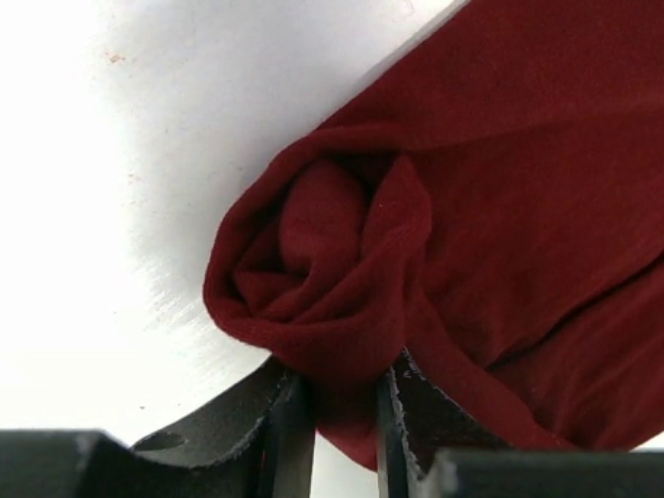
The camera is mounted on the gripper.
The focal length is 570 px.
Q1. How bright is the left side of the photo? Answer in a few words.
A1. Very bright, nearly overexposed

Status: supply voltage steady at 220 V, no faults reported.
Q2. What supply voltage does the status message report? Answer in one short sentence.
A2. The supply voltage is 220 V.

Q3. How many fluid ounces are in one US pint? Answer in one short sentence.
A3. One US pint is 16 US fluid ounces.

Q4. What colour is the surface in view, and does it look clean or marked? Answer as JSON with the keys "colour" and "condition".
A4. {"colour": "white", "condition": "marked"}

Q5. Depth-wise, the point at (503, 206) or the point at (12, 234): which comes first?
A5. point at (12, 234)

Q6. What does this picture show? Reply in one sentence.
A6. A dark gripper is pinching a bunched-up part of a dark red cloth that lies on a white surface.

Q7. Check: the point at pixel (330, 262) nearer than 3 inches to camera? True or false?
A7. false

